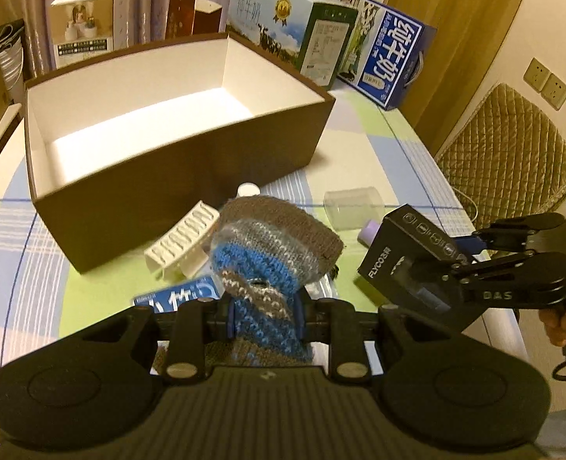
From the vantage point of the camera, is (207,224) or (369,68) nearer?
(207,224)

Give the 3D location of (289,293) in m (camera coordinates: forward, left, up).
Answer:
(0.130, -0.003, -0.029)

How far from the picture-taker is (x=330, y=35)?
0.452m

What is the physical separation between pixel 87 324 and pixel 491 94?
1.113 meters

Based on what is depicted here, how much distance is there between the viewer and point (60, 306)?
0.727 feet

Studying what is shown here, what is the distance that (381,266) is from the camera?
0.272 meters

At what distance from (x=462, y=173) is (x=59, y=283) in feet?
3.547

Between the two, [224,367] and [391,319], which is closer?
[224,367]

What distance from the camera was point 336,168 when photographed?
436 mm

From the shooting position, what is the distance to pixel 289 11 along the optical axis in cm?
41.7

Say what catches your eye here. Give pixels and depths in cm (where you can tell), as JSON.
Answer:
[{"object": "counter", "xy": [9, 250]}, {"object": "white rack", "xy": [181, 242], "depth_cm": 25.9}, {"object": "open brown box", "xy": [181, 164], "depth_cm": 24.4}, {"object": "knitted sock", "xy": [271, 242], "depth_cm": 13.9}]

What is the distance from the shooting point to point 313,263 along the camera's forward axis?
14.4 cm

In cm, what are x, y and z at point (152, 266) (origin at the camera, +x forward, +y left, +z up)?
(24.6, 11.9, -3.4)

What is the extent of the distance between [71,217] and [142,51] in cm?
29.3

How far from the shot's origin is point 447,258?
0.731 feet

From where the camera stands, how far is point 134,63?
33.7cm

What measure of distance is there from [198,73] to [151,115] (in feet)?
0.369

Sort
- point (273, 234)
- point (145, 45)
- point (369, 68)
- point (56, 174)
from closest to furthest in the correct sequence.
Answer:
point (273, 234) → point (56, 174) → point (145, 45) → point (369, 68)
